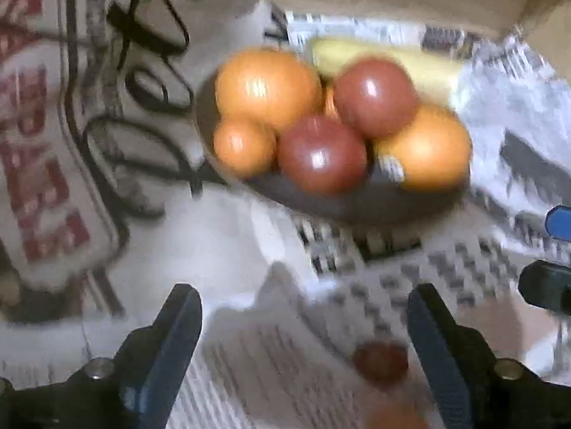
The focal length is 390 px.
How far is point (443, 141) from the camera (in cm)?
22.0
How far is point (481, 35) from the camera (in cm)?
45.4
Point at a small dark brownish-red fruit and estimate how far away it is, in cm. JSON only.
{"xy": [321, 154], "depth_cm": 19.9}
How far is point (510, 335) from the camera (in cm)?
19.0
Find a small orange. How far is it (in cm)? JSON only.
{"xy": [243, 145], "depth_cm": 19.8}
